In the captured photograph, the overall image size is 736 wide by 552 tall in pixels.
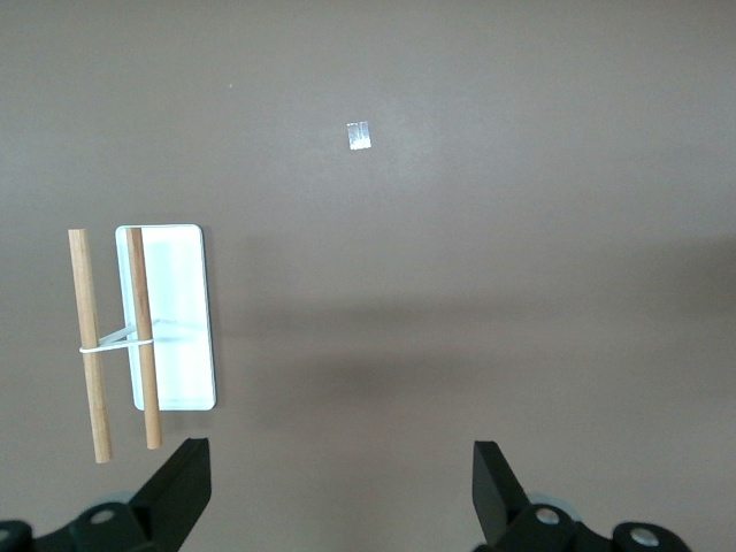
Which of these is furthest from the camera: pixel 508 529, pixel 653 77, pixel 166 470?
pixel 653 77

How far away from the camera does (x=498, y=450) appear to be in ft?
0.455

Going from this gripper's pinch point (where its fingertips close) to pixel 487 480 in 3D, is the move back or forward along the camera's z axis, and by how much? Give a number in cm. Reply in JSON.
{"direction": "back", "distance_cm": 3.4}

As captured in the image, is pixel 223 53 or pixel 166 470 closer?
pixel 166 470

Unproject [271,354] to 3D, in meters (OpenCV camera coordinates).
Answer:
(-0.126, 0.094, 0.565)

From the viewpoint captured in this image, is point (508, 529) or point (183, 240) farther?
point (183, 240)

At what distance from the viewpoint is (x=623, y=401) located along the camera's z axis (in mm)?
561

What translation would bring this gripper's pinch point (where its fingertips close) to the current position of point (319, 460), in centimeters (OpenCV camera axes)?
(-5.9, 17.5, 42.2)

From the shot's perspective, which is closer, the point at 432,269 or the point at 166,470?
the point at 166,470

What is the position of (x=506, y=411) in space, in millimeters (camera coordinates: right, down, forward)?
(172, 166, 567)

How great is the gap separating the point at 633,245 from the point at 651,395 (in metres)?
0.193

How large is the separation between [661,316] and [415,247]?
0.314 m

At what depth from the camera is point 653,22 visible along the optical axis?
1.611 ft

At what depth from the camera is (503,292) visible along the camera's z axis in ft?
1.784

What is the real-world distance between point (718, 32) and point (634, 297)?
0.305 metres

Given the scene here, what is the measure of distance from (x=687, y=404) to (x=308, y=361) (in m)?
0.482

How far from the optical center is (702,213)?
0.521 meters

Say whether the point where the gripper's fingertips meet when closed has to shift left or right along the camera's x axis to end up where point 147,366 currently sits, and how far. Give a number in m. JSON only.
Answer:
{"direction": "left", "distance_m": 0.221}

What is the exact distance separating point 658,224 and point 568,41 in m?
0.236

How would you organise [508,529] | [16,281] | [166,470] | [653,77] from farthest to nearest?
[16,281] > [653,77] > [166,470] > [508,529]

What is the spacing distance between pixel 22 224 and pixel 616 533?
0.675 metres

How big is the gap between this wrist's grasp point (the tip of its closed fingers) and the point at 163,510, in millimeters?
65

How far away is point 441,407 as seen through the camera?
569 mm

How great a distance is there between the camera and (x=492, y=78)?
0.505 metres

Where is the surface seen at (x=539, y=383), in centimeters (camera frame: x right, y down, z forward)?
(21.2, 12.9, 56.0)

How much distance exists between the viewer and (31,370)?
578 millimetres

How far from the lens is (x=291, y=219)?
21.16 inches
